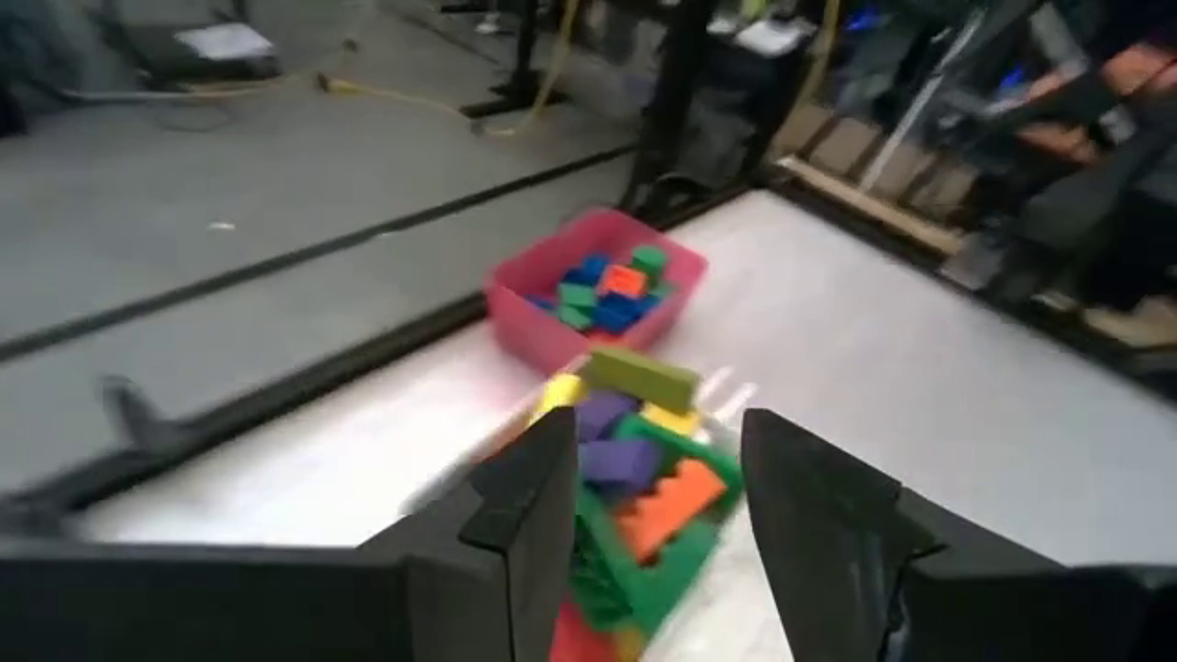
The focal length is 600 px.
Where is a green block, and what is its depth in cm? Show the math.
Pixel: (618, 370)
Opposite edges: (588, 360), (693, 395)
Span in pixels = sqrt((693 - 588)**2 + (395 - 360)**2) = 111 px
Actual span ~ 7.3 cm
Distance = focal length * actual span / span in pixels = 600 * 7.3 / 111 = 39.5 cm
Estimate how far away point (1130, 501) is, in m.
0.502
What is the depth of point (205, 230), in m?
1.843
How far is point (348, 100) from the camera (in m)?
2.683
